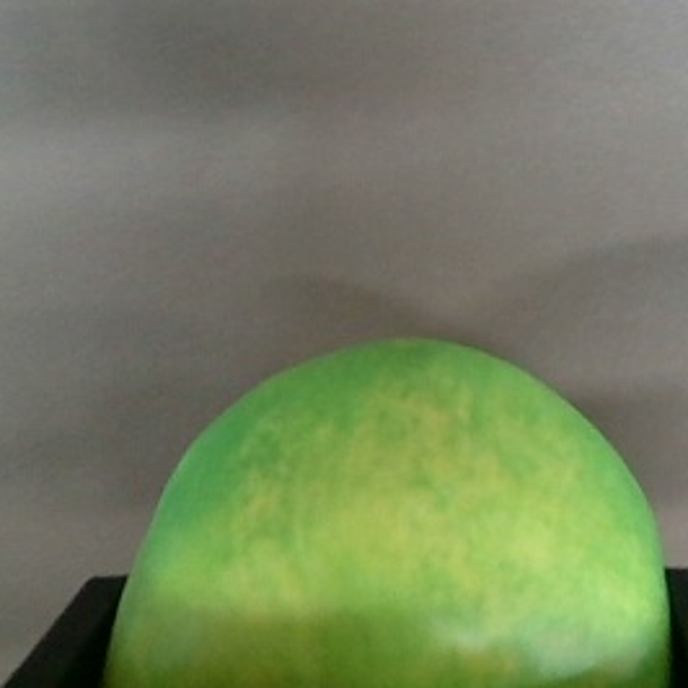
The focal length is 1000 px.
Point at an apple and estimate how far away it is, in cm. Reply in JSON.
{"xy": [391, 645], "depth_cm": 11.8}
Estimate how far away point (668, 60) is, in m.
0.189
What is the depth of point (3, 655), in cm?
23.2
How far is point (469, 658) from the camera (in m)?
0.118
